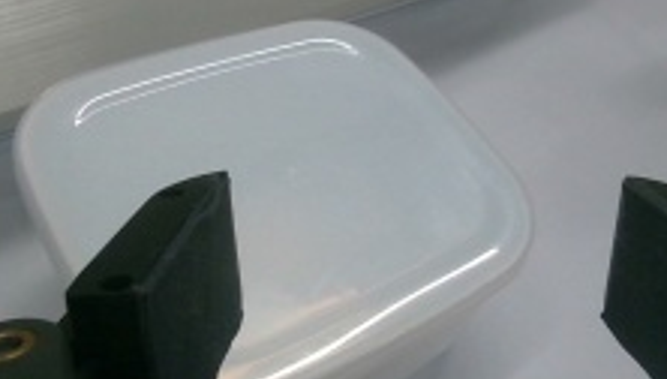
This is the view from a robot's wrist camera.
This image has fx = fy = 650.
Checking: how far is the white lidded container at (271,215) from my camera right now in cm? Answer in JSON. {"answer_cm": 17.0}
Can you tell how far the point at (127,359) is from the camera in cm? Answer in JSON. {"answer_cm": 7.4}
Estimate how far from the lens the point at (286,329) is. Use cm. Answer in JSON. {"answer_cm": 15.1}
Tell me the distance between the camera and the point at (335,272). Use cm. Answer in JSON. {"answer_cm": 16.3}
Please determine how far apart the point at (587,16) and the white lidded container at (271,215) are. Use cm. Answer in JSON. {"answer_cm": 28.9}
